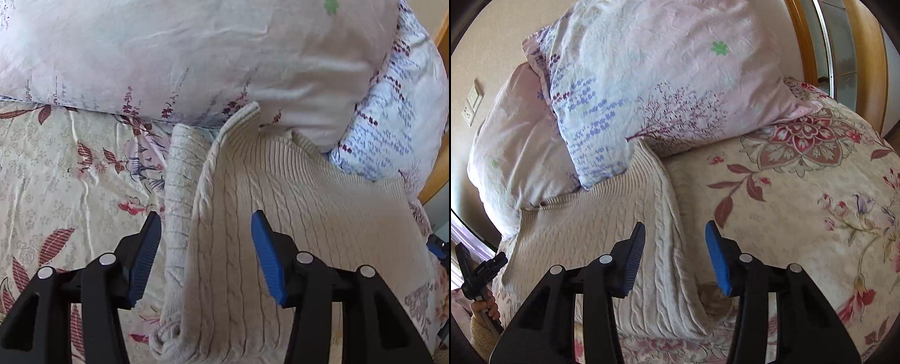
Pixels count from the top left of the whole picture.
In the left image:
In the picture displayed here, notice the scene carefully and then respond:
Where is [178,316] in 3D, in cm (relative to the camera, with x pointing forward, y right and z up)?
(10.6, -2.4, -7.7)

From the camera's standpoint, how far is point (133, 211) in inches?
6.15

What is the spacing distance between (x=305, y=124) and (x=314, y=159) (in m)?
0.066

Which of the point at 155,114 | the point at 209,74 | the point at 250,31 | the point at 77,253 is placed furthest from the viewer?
the point at 155,114

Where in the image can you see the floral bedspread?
[10,180]

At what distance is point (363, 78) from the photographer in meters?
0.251

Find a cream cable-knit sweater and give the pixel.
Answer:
(303, 212)

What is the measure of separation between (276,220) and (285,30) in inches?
6.48

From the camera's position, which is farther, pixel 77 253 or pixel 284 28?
pixel 284 28

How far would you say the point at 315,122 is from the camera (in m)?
0.258

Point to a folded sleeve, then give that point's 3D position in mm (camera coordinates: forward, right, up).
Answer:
(178, 201), at (155, -32, -14)

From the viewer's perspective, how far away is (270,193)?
201 millimetres

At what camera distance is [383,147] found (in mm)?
314

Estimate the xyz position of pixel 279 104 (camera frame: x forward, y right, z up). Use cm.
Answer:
(22.0, 5.9, 8.1)

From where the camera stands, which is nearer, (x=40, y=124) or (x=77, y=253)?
(x=77, y=253)

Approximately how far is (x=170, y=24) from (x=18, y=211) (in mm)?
181

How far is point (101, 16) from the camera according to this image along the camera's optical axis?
0.112m

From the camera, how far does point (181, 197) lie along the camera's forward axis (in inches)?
6.17

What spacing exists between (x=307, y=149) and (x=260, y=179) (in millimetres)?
119

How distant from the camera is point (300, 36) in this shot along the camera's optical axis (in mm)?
161
